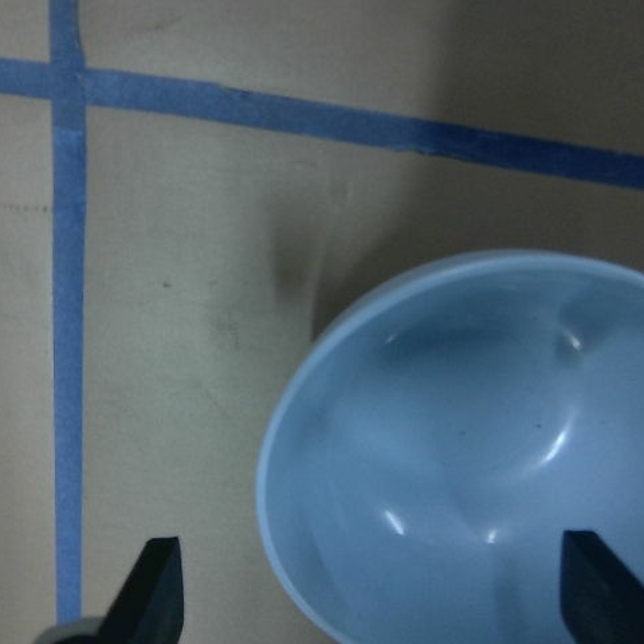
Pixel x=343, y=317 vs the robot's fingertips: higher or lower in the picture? Higher.
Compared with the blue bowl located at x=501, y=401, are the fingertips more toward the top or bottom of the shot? Bottom.
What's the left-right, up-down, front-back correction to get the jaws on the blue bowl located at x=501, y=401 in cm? Right: 4.8cm / up: 2.6cm / forward: 5.2cm.
